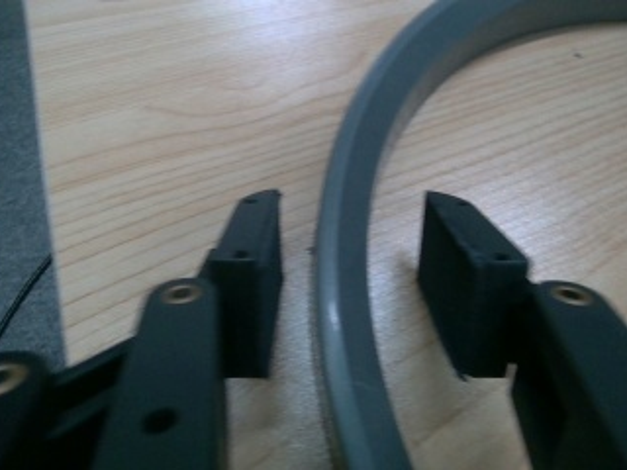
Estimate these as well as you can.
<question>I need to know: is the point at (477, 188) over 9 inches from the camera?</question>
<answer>nope</answer>
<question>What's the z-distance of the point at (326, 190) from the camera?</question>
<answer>9.6 centimetres</answer>
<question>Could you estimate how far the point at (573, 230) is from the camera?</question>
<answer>11.6 centimetres</answer>
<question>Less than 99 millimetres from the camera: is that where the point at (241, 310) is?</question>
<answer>yep</answer>
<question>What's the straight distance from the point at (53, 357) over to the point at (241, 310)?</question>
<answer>78.0 centimetres</answer>
